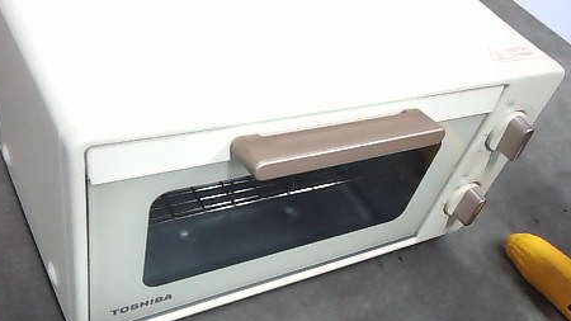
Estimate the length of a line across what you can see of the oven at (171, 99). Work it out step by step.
Real span ≈ 38.8 cm
Endpoints: (1, 153), (480, 1)
Span in pixels = √((480 - 1)² + (153 - 1)²) = 503 px
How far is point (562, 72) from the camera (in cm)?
42.3
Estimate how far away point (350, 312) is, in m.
0.489
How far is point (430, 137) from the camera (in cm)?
34.8
